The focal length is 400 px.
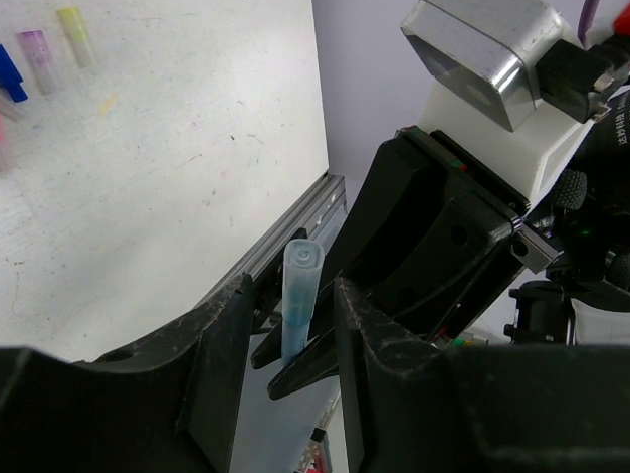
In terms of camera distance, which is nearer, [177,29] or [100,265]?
[100,265]

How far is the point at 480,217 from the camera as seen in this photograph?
137mm

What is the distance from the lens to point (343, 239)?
0.177 m

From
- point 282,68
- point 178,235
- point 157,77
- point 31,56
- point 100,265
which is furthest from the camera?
point 282,68

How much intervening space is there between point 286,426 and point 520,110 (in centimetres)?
75.5

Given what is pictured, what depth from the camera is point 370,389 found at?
2.48 inches

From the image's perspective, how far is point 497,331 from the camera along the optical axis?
32.31 inches

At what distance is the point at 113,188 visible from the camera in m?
0.336

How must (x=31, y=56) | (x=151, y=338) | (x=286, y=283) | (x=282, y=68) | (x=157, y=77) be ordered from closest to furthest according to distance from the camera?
1. (x=151, y=338)
2. (x=286, y=283)
3. (x=31, y=56)
4. (x=157, y=77)
5. (x=282, y=68)

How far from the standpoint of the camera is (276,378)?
0.178 m

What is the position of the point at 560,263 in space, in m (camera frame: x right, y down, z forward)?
(0.144, 0.016, 0.233)

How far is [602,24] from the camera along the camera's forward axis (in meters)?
0.103

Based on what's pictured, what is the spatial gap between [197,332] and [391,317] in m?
0.093

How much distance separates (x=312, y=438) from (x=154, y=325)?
0.636m

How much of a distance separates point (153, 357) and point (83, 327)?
309 mm

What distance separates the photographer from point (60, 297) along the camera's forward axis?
11.98 inches

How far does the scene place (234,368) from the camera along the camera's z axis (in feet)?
0.369

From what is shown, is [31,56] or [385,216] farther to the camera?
[31,56]

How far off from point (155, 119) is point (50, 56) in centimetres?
10.3

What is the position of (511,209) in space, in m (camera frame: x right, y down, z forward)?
(0.069, -0.009, 0.139)

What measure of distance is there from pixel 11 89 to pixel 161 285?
0.215 meters

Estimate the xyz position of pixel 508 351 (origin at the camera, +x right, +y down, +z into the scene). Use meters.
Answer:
(0.017, 0.010, 0.034)

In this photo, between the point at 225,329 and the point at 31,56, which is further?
the point at 31,56
